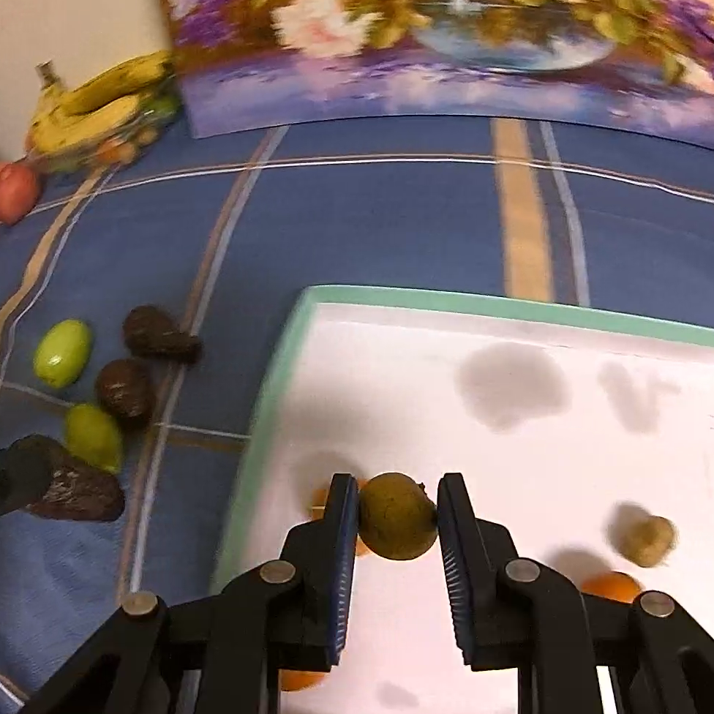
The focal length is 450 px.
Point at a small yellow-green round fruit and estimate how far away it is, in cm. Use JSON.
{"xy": [396, 514], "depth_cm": 11.8}
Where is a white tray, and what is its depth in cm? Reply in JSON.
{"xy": [567, 415], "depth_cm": 21.5}
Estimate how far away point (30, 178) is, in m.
0.37
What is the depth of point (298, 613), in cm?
7.0
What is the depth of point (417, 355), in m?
0.24
